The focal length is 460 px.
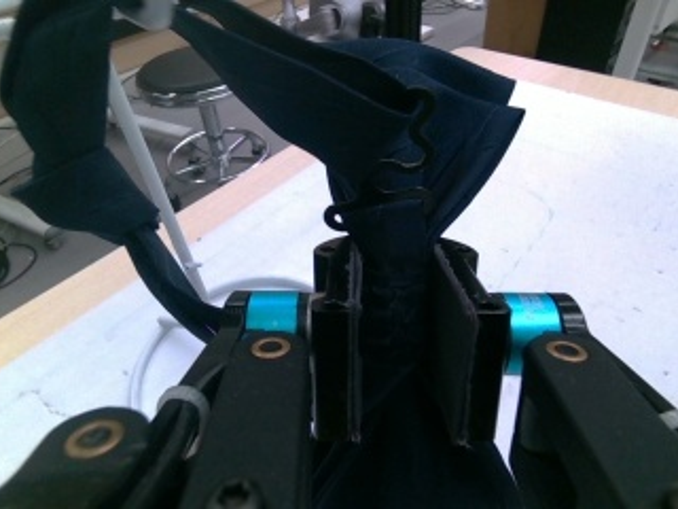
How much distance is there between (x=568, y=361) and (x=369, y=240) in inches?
1.68

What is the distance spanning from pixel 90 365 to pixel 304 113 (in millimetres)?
260

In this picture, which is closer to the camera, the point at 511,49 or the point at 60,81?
the point at 60,81

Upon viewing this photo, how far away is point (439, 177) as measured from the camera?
10.1cm

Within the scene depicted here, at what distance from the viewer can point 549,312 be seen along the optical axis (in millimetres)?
79

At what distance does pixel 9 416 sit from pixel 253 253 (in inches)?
6.82

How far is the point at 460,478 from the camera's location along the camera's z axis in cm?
8.3

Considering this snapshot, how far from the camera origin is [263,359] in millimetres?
67

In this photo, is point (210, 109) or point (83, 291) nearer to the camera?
point (83, 291)

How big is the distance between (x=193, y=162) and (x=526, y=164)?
126.5cm

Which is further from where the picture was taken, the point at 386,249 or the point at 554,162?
the point at 554,162

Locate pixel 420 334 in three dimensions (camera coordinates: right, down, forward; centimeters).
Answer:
(1.7, 1.6, 9.5)

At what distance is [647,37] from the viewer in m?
1.65

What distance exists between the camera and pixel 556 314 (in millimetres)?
79

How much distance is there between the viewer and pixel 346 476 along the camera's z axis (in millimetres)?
79

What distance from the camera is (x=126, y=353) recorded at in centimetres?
28.5

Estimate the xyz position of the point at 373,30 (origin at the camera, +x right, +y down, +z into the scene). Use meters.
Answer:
(0.170, -1.080, 2.210)
